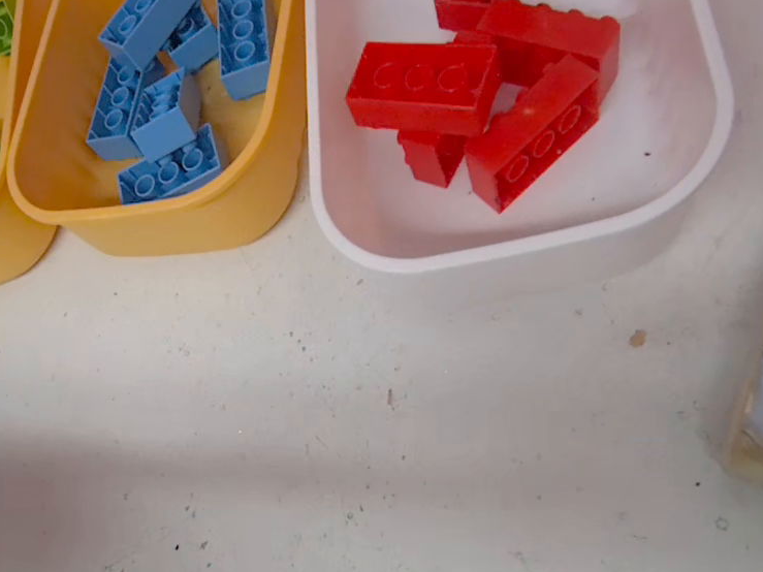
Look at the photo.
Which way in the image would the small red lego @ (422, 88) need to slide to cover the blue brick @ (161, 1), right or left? left
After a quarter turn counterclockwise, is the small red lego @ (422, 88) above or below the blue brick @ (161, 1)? above
